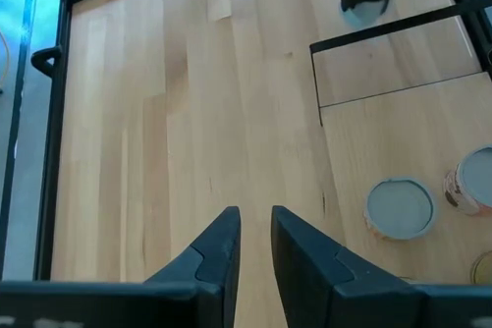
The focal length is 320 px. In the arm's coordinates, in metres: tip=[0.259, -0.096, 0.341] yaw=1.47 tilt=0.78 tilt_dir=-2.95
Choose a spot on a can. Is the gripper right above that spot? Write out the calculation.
Can: pixel (490, 182)
Spot straight below the gripper: (305, 275)
Offset right in the picture ≈ 0.186 m
Offset up in the picture ≈ 0.075 m
Picture right, in the arm's axes = (cos(yaw), sin(yaw)) = (cos(1.47), sin(1.47)) = (0.101, 0.995)
Picture up, in the arm's axes = (-sin(yaw), cos(yaw)) = (-0.995, 0.101)
Move = offset right · picture right + offset up · picture up = 0.186 · (0.101, 0.995) + 0.075 · (-0.995, 0.101) = (-0.056, 0.193) m
New position = tip + move = (0.259, -0.096) + (-0.056, 0.193) = (0.203, 0.097) m
Distance to move = √((-0.056)² + 0.193²) = 0.201 m
Lined up (within 0.02 m)? 0.201 ≥ 0.02, so no
